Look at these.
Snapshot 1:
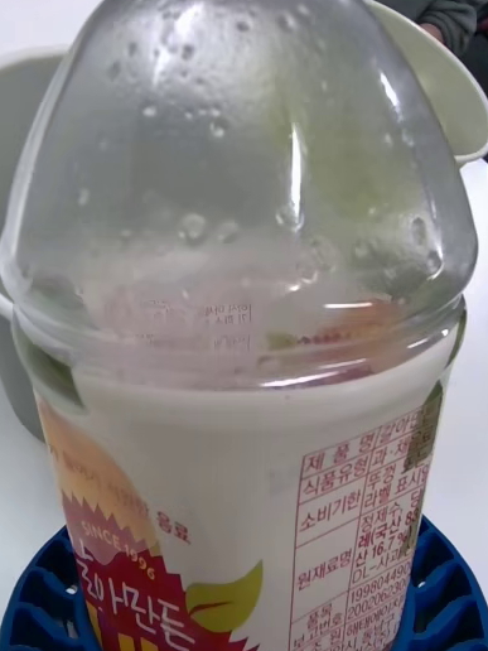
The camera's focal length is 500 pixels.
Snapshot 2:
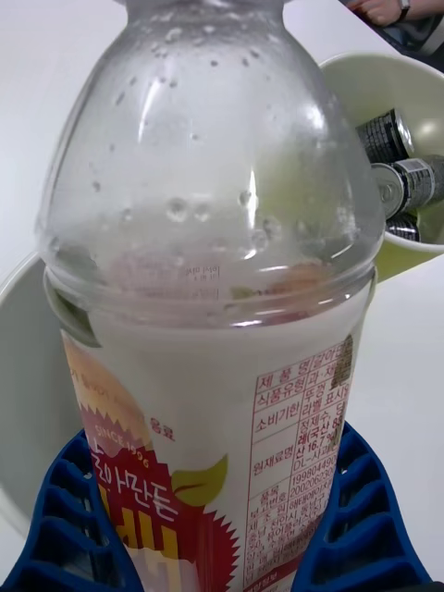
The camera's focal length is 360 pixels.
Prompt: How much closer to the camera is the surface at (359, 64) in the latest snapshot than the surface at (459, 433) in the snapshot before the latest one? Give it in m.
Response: 0.195 metres.

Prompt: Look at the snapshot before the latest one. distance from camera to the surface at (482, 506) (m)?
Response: 0.494 metres.

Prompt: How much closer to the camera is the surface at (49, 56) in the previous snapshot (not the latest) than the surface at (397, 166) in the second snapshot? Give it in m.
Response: 0.046 metres.

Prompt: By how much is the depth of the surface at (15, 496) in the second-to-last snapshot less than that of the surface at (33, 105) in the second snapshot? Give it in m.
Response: 0.152 metres.

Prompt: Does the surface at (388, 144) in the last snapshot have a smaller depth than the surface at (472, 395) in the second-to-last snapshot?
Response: Yes.

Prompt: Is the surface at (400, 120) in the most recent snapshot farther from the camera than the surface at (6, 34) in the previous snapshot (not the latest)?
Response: No.

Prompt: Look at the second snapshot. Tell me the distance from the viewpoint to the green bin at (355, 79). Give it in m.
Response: 0.352 metres.

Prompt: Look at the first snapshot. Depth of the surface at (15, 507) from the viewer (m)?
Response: 0.356 metres.

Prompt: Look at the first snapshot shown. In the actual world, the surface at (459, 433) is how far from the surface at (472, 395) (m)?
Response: 0.060 metres.

